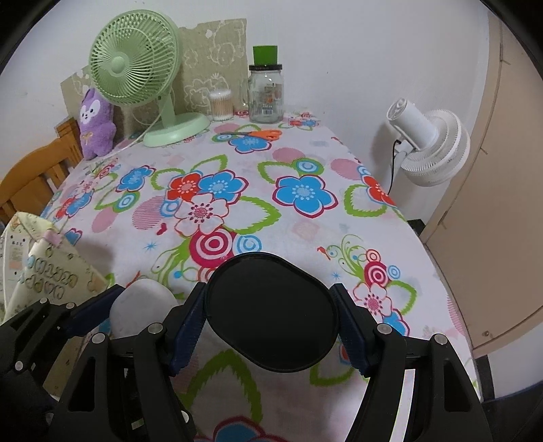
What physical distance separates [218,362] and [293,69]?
0.65 meters

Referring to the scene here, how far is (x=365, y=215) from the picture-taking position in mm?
239

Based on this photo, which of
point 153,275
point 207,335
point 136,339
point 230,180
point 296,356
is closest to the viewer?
point 136,339

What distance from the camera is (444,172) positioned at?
1.370 feet

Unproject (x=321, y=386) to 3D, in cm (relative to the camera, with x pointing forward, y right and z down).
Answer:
(12.4, 3.9, 11.6)

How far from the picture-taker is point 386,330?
7.0 cm

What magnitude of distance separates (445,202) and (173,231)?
130.7cm

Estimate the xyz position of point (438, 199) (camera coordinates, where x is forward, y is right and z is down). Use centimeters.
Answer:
(95.4, 102.3, -20.5)

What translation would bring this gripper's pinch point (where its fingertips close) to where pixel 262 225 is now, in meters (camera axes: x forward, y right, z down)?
(0.100, -0.009, -0.045)

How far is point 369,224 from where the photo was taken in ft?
0.75

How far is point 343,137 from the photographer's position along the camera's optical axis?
63.9cm

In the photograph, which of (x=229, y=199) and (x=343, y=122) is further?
(x=343, y=122)

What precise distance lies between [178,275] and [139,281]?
6.8 centimetres

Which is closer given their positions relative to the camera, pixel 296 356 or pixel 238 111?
pixel 296 356

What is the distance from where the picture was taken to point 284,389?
124 mm

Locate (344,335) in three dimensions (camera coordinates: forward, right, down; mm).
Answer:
(90, 37, 50)

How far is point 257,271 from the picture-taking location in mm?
117

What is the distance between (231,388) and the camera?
0.12 metres

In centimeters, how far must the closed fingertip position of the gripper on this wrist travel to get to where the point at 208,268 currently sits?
8.9

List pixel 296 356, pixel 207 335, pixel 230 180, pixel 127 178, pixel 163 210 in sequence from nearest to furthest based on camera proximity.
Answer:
pixel 296 356 < pixel 207 335 < pixel 163 210 < pixel 230 180 < pixel 127 178

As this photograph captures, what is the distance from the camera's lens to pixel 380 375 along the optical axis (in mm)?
49

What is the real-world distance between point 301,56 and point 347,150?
346 millimetres

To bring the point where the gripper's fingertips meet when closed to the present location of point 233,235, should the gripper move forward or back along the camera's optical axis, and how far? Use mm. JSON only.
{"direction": "forward", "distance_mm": 90}

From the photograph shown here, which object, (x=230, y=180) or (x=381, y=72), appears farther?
(x=381, y=72)

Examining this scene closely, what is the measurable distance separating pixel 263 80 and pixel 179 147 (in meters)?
0.23

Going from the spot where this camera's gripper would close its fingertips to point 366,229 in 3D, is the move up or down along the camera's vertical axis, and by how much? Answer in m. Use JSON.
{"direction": "up", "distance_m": 0.040}

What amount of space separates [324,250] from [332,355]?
0.342 ft
